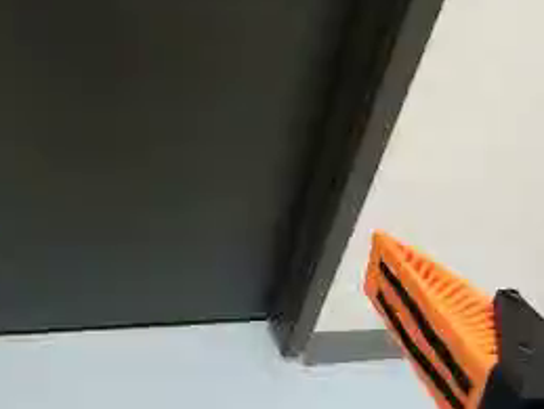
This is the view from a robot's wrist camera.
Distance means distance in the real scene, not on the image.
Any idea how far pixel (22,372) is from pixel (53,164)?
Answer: The actual distance between pixel (22,372) and pixel (53,164) is close to 20.3 inches.
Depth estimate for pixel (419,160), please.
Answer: In camera coordinates, pixel (419,160) has a depth of 29.8 inches.
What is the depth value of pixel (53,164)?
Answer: The z-distance from the camera to pixel (53,164) is 27.2 inches.
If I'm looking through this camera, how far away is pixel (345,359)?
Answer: Along the camera's viewing axis, pixel (345,359) is 44.5 inches out.
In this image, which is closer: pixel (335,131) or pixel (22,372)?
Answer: Of pixel (22,372) and pixel (335,131), the one nearer the lens is pixel (335,131).
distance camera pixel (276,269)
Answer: Pixel (276,269) appears at a camera distance of 40.2 inches.
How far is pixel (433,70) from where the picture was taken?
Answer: In this image, the depth of pixel (433,70) is roughly 25.2 inches.
